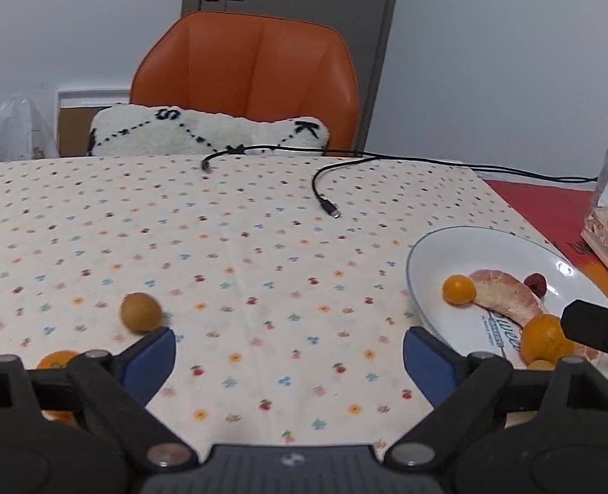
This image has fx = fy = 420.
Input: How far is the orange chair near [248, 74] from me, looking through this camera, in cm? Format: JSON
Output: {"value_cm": 84.2}
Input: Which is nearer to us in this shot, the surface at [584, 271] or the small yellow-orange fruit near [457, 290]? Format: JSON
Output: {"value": "small yellow-orange fruit near [457, 290]"}
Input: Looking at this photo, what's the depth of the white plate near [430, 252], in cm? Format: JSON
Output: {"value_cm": 33.1}
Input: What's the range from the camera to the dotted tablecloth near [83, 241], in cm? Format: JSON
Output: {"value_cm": 31.9}
